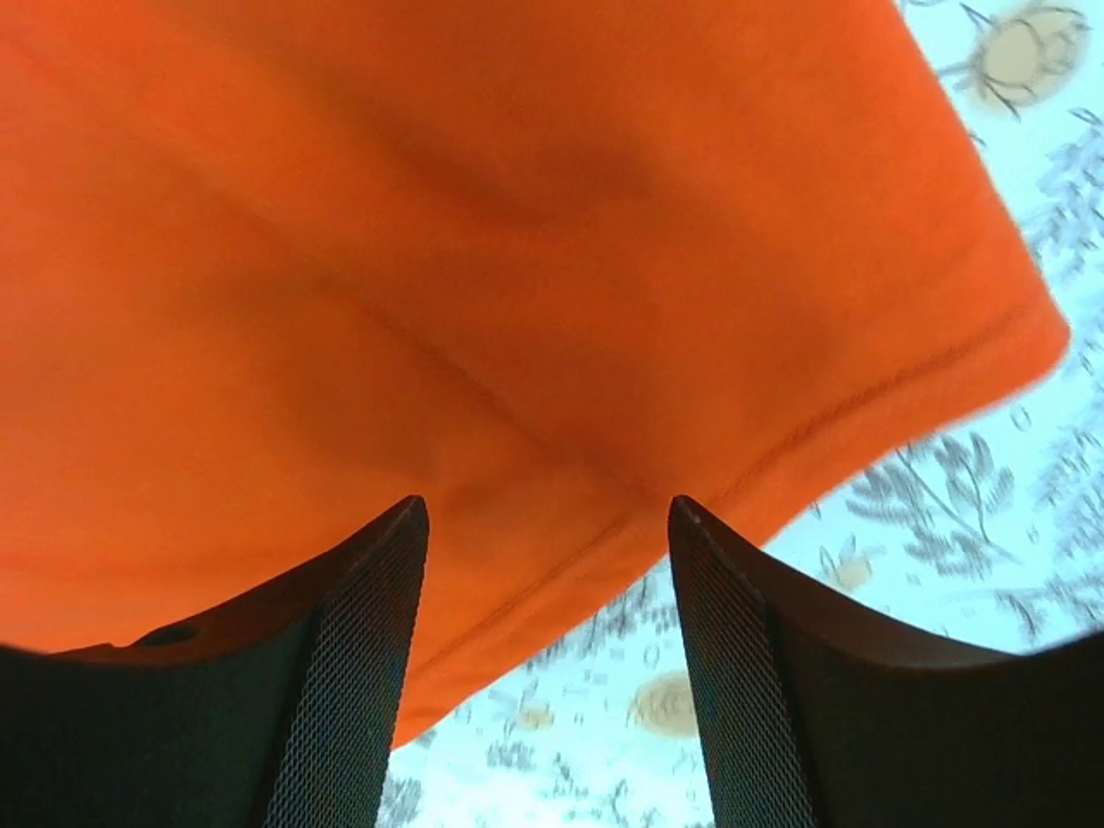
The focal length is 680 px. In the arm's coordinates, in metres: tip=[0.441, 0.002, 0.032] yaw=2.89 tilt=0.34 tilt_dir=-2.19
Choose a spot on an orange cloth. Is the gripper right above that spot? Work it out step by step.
Orange cloth: pixel (554, 266)
Where the gripper would land: (538, 464)
Gap right in the picture ≈ 0.004 m
Gap up in the picture ≈ 0.050 m
Picture right, in the arm's axes = (cos(yaw), sin(yaw)) = (cos(2.89), sin(2.89)) = (-0.969, 0.249)
Picture up, in the arm's axes = (-sin(yaw), cos(yaw)) = (-0.249, -0.969)
Move = gap right * picture right + gap up * picture up = 0.004 * (-0.969, 0.249) + 0.050 * (-0.249, -0.969) = (-0.016, -0.047) m
Goal = tip + move = (0.441, 0.002) + (-0.016, -0.047) = (0.425, -0.045) m
Length of the move = sqrt((-0.016)^2 + (-0.047)^2) = 0.050 m
Lined up (within 0.02 m)? 0.050 >= 0.02, so no
